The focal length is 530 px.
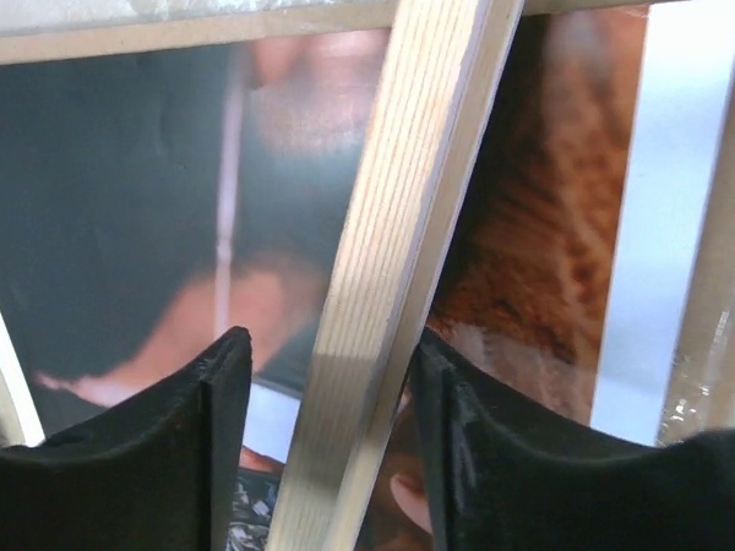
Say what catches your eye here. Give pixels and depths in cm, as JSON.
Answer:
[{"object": "rail", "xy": [408, 212], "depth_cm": 11.2}]

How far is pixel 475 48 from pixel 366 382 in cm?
7.4

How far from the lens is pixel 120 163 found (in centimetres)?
18.9

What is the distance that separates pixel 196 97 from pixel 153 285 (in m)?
0.078

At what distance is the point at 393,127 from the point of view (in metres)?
0.109

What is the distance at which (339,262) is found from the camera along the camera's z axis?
0.119 m

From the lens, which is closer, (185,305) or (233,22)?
(233,22)

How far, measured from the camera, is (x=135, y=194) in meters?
0.191

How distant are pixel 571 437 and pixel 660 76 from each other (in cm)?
8.5

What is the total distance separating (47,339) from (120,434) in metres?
0.213

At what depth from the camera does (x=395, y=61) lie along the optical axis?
10.7 centimetres

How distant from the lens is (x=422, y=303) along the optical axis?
0.125m

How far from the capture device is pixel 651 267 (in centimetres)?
13.2

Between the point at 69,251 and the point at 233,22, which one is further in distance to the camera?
the point at 69,251

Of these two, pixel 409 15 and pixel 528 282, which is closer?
pixel 409 15

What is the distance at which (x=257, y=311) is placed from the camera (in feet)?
0.621

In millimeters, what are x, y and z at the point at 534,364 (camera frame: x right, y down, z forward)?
(47, 25, 154)

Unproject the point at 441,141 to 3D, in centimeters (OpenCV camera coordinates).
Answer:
(1.5, -2.7, 10.7)
